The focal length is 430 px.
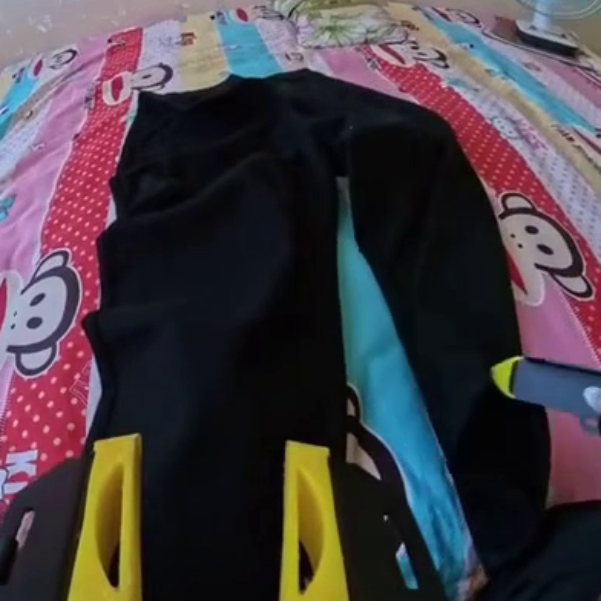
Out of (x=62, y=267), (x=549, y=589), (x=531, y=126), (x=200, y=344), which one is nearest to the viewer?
(x=549, y=589)

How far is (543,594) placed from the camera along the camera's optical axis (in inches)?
11.75

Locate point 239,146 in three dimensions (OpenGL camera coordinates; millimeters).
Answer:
(-91, 260, -720)

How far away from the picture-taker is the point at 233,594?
0.308 meters

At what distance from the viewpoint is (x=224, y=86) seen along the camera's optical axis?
3.023ft

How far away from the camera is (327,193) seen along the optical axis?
647 mm

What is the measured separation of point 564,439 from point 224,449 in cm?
35.9

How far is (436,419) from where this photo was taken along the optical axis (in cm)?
42.3

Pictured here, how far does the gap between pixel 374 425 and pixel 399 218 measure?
0.312 m

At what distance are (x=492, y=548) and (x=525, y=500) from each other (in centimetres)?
5.7

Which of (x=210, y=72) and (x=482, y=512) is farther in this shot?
(x=210, y=72)

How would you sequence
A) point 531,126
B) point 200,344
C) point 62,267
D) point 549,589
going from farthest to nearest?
1. point 531,126
2. point 62,267
3. point 200,344
4. point 549,589

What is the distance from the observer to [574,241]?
0.642m

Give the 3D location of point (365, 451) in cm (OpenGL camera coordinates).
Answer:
(6.6, -14.2, -40.2)

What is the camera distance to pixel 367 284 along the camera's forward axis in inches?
21.67

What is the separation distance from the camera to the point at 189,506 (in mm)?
342

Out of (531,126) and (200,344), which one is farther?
(531,126)

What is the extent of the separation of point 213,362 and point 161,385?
0.194 feet

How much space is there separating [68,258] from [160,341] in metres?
0.266

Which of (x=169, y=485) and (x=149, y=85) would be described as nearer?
(x=169, y=485)

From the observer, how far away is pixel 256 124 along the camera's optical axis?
79.1 centimetres

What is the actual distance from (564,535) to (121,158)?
2.831 feet

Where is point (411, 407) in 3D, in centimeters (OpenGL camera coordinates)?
(11.7, -10.4, -43.8)
